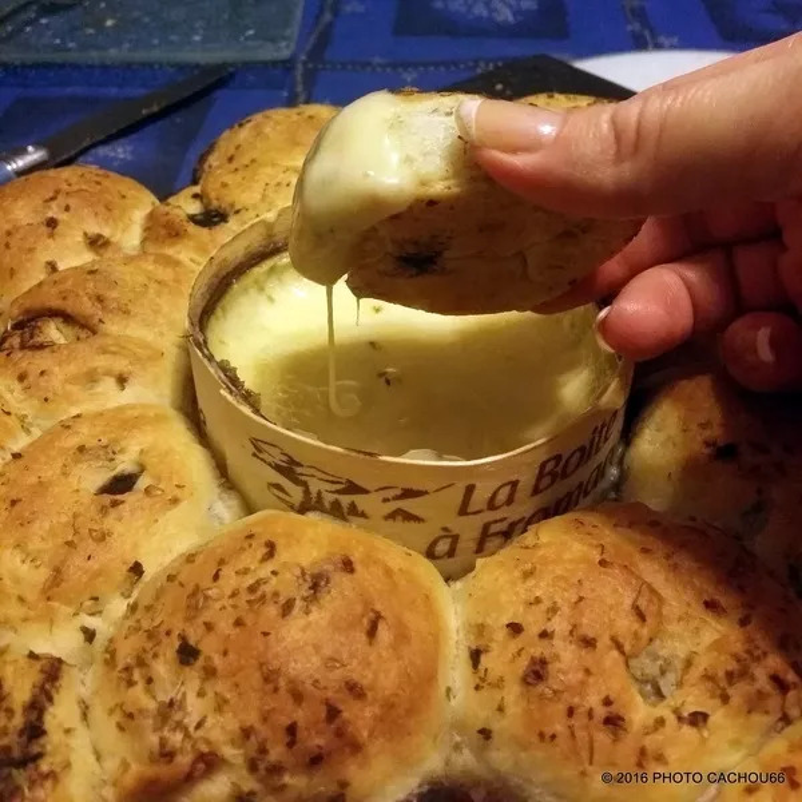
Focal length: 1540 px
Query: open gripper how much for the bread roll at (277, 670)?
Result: About 0.073 m.
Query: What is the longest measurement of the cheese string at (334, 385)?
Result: About 0.031 m.
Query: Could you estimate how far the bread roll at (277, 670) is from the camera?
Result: About 0.299 m.
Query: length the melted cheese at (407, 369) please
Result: About 0.092 m.
